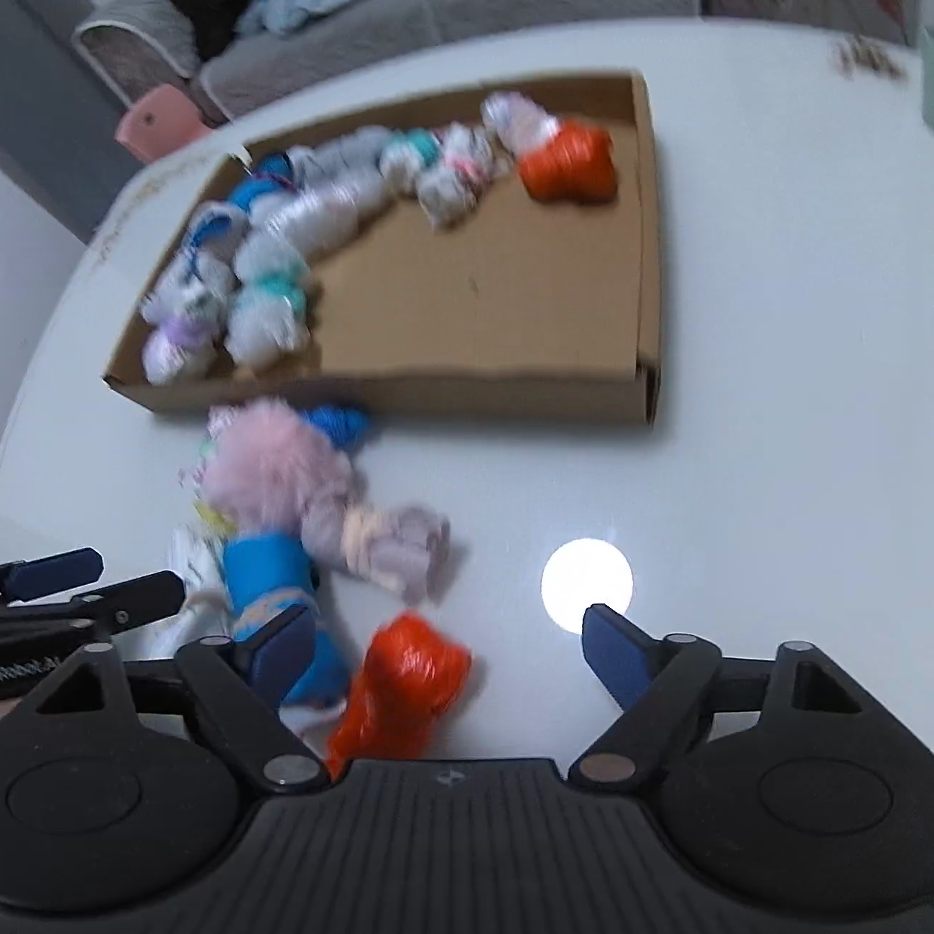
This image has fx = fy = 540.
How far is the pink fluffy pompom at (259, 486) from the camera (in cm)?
23.6
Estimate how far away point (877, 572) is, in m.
0.145
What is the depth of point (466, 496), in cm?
22.2
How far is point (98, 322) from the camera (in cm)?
42.2
